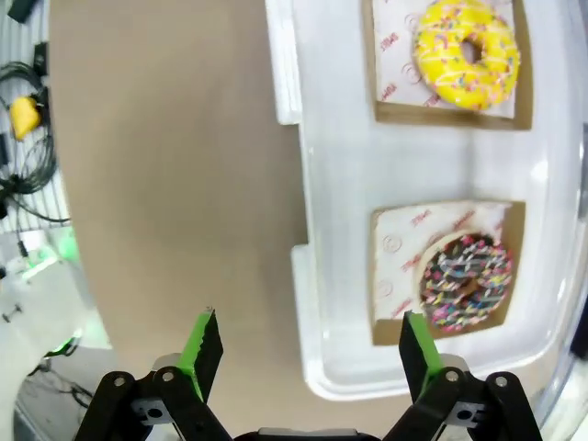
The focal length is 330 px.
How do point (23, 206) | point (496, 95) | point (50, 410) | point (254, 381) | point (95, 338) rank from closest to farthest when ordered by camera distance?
point (496, 95) → point (254, 381) → point (23, 206) → point (95, 338) → point (50, 410)

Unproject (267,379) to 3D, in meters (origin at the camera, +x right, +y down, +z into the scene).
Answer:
(-0.031, 0.175, 0.357)

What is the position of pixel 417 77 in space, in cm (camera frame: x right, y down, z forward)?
(10.1, -12.4, 24.3)

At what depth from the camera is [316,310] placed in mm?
294

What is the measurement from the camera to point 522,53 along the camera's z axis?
0.678 ft

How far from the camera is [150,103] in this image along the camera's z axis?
0.265 metres

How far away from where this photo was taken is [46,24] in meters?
0.355

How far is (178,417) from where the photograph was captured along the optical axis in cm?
7.6

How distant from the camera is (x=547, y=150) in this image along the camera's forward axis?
0.254m

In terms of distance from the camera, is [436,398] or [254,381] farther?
[254,381]

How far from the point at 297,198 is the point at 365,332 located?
149mm

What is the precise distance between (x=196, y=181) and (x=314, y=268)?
12.9cm

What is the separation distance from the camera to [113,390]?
3.29 inches

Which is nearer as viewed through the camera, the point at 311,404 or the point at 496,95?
the point at 496,95

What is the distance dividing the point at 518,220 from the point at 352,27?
21.9 centimetres

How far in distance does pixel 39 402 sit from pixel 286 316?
2.642 meters

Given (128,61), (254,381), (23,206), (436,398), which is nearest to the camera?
(436,398)

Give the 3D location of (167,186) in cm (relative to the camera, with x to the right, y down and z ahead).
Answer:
(-11.6, -3.8, 28.8)

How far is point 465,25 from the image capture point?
19.9 centimetres

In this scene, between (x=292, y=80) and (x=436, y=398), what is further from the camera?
(x=292, y=80)

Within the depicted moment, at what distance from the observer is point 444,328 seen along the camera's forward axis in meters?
0.283

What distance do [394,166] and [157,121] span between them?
0.691ft

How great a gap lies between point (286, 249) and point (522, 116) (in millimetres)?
246
